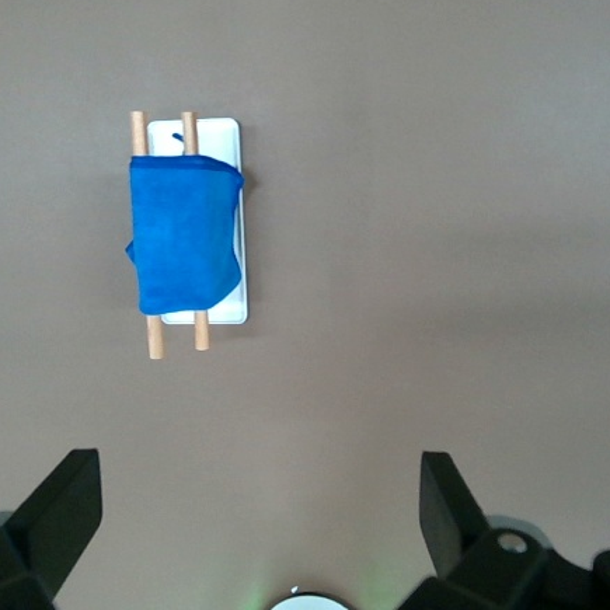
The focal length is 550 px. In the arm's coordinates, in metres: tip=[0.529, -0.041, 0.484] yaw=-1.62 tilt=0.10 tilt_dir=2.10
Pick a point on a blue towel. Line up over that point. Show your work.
Blue towel: at (185, 195)
Spot straight below the gripper: (322, 272)
Offset right in the picture ~ -0.126 m
Offset up in the picture ~ 0.092 m
Picture right, in the arm's axes = (cos(yaw), sin(yaw)) = (cos(-1.62), sin(-1.62)) = (-0.049, -0.999)
Picture up, in the arm's axes = (-sin(yaw), cos(yaw)) = (0.999, -0.049)
Move = offset right * picture right + offset up * picture up = -0.126 * (-0.049, -0.999) + 0.092 * (0.999, -0.049) = (0.098, 0.121) m
New position = tip + move = (0.529, -0.041) + (0.098, 0.121) = (0.627, 0.080) m
Length of the move = sqrt(0.098**2 + 0.121**2) = 0.156 m
Lined up before the move (within 0.02 m)? 0.156 >= 0.02, so no
